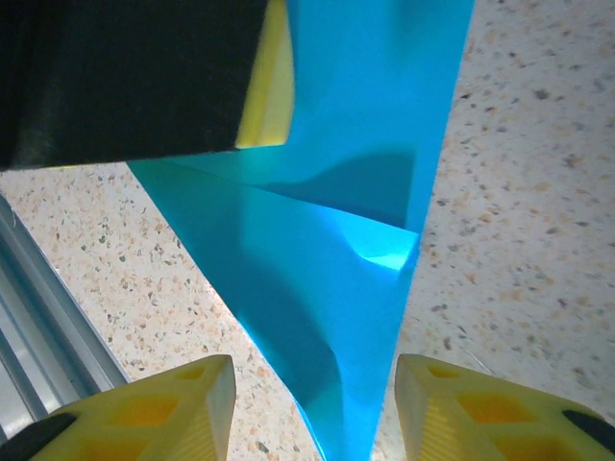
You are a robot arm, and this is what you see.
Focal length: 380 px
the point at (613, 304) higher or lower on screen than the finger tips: higher
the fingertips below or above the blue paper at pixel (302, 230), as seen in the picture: below
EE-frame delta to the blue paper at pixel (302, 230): left by 0.4 centimetres, then up by 1.1 centimetres, then forward by 6.0 centimetres
